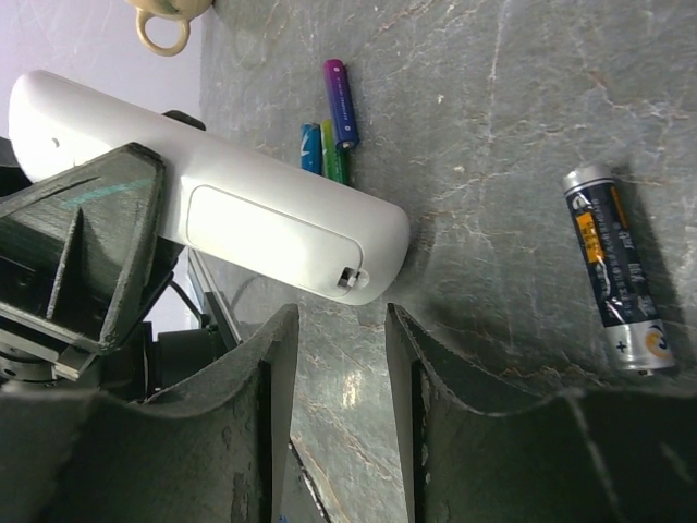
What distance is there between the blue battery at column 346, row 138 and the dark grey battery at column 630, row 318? Around 13.4 cm
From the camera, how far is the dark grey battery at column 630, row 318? Around 8.1 cm
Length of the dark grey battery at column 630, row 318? Around 4.3 cm
